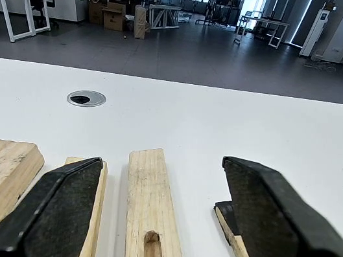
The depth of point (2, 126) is 9.0 in.
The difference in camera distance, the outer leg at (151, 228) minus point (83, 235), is 2.3 in.
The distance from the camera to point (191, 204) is 7.0 in.
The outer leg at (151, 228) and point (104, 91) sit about 10.9 in from each other.
